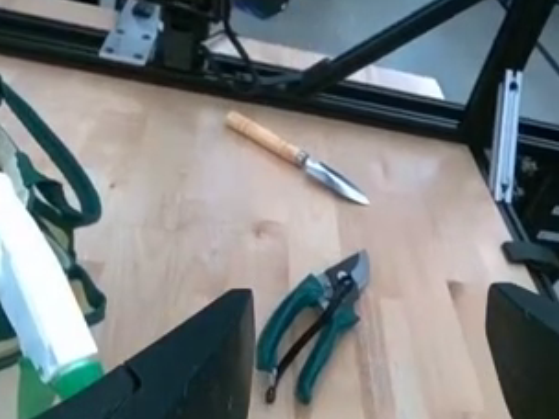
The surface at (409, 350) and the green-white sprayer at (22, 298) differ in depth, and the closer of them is the green-white sprayer at (22, 298).
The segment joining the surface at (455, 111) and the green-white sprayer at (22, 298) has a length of 0.637 m.
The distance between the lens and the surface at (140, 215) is 0.489 m.
